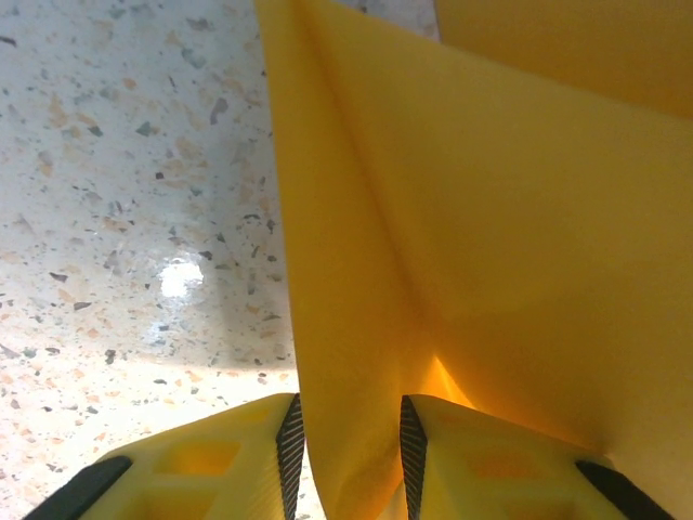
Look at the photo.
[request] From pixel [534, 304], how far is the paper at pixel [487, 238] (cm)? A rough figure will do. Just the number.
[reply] 2
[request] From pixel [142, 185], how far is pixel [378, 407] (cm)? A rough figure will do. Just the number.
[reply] 7
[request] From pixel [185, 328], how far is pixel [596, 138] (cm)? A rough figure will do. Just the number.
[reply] 9
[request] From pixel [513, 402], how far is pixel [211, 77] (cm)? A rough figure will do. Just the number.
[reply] 9
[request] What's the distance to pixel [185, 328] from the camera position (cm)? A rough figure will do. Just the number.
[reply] 10
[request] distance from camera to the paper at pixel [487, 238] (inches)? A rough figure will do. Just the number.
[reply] 3
